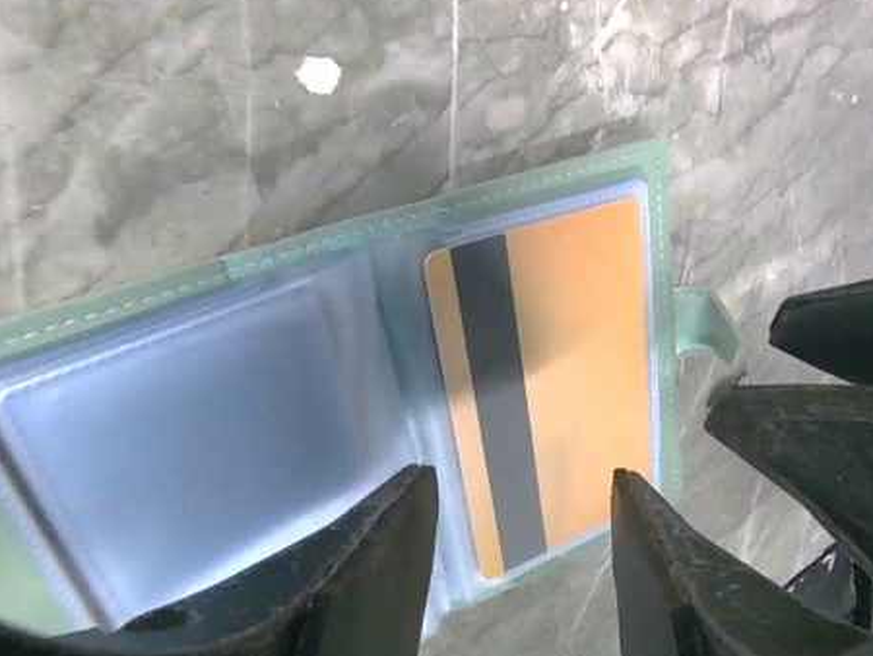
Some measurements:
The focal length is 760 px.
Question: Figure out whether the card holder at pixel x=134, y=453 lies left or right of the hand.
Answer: Left for the card holder at pixel x=134, y=453.

